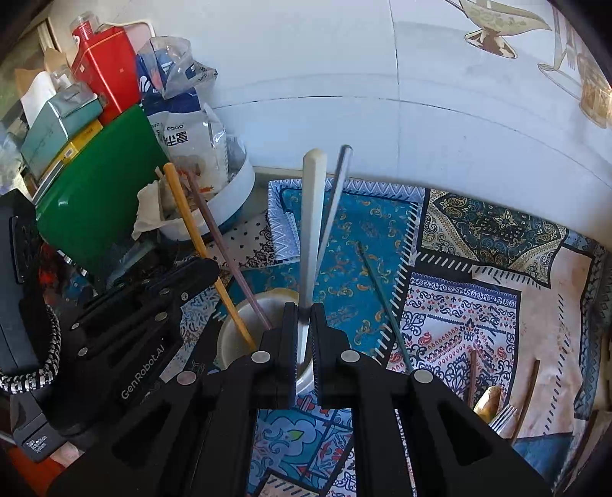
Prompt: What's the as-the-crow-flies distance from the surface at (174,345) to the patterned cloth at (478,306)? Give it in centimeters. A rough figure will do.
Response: about 31 centimeters

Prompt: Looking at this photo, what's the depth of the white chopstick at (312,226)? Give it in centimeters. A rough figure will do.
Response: about 9 centimeters

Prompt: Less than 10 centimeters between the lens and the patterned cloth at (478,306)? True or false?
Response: false

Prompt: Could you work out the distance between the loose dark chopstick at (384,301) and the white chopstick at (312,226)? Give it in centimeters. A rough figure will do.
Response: about 20 centimeters

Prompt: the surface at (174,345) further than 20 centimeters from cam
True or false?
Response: false

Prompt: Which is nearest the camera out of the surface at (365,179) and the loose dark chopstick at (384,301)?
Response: the loose dark chopstick at (384,301)

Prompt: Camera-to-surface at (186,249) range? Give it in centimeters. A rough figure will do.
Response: about 31 centimeters

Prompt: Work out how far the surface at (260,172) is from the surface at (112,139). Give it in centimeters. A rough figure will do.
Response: about 28 centimeters

